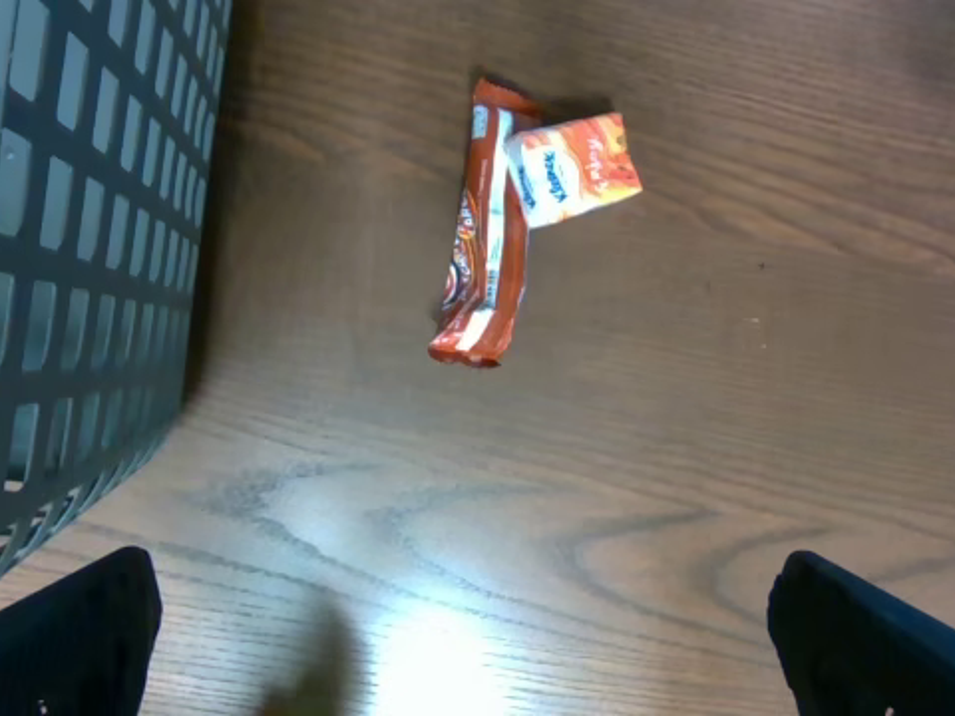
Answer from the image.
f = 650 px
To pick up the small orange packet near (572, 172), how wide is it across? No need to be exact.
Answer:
around 50 millimeters
